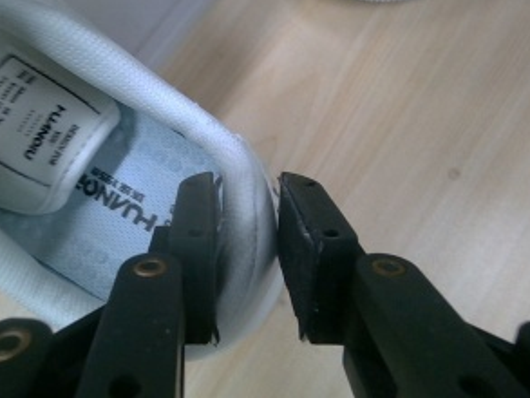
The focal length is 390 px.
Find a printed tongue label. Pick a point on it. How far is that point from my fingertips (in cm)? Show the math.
Where the fingertips would meet: at (243, 207), depth ≈ 11.4 cm
Printed tongue label: at (28, 122), depth ≈ 12.1 cm
Ahead = object depth − fingertip depth = 12.1 − 11.4 = 0.7 cm
Right of the fingertips ≈ -6.6 cm
Down from the fingertips ≈ -2.6 cm
Total distance = √(ahead² + right² + down²) = √(0.7² + (-6.6)² + (-2.6)²) = 7.1 cm
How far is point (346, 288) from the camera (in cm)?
7.0
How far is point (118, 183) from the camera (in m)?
0.134
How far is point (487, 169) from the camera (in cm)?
20.1
